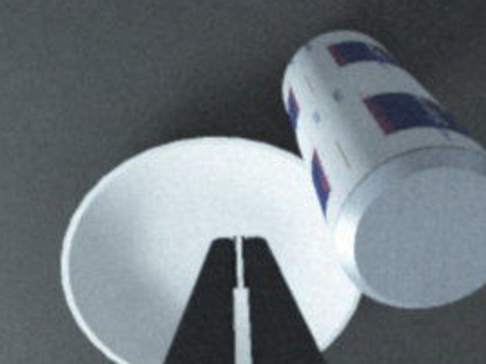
From the viewpoint of this photo, the point at (403, 347) is 37cm away.
Of the can located at (397, 176) and the bowl located at (169, 234), the camera is closer to the can.
As far as I can tell, the point at (241, 180) is 31cm from the camera.
The distance between the lens and the point at (134, 15) is 27cm.
The camera is separated from the point at (459, 194) by 17cm.
As for the point at (368, 120) and the point at (232, 149), the farther away is the point at (232, 149).
The vector from the bowl located at (169, 234) to the can located at (397, 176) has a length of 18cm.
The distance between the lens and the point at (104, 21) is 27cm.
